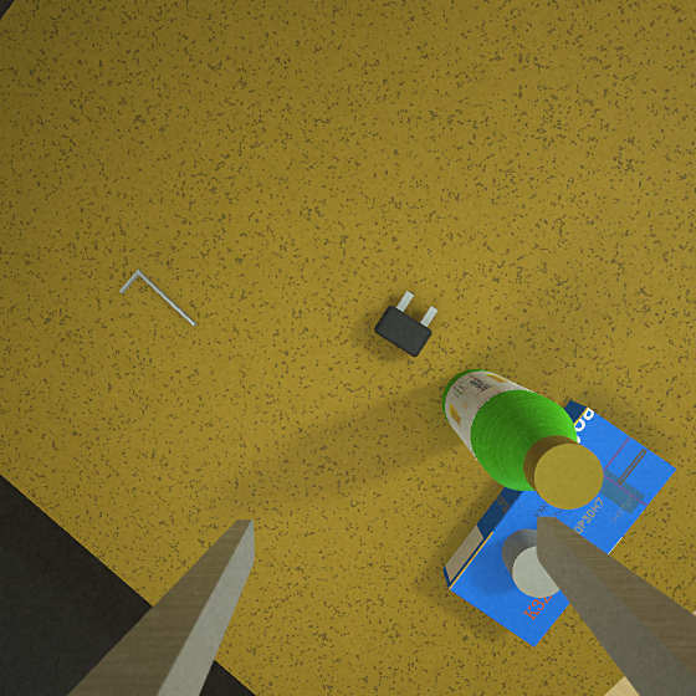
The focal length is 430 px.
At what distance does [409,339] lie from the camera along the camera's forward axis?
0.325 m

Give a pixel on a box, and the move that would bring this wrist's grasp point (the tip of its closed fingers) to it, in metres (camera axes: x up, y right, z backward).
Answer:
(521,510), offset (-0.070, 0.119, -0.205)

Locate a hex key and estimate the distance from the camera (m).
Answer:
[159, 292], 0.348 m

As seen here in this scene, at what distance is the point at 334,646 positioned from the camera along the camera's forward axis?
37.0 cm

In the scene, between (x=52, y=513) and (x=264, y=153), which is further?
(x=52, y=513)

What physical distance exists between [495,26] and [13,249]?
1.390ft

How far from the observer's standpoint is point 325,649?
1.216ft

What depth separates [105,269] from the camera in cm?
35.2

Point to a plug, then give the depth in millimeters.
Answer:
[405,327], 324 millimeters

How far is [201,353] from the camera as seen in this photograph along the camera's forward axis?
354 millimetres

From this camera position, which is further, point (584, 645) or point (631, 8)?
point (584, 645)

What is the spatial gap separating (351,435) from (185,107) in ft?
0.969

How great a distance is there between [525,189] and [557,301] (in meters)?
0.091

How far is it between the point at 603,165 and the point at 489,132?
92 millimetres

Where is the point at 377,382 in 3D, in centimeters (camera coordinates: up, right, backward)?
(-2.8, 2.4, -35.0)

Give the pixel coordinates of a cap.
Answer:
(527, 564)

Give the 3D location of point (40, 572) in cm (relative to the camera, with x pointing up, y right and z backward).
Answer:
(-27.1, -37.1, -51.4)

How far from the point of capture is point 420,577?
36.2 centimetres

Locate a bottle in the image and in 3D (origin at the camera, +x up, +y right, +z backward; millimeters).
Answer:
(522, 439), at (-45, 86, -211)

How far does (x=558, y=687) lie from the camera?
14.36 inches

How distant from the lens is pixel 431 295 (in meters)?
0.343
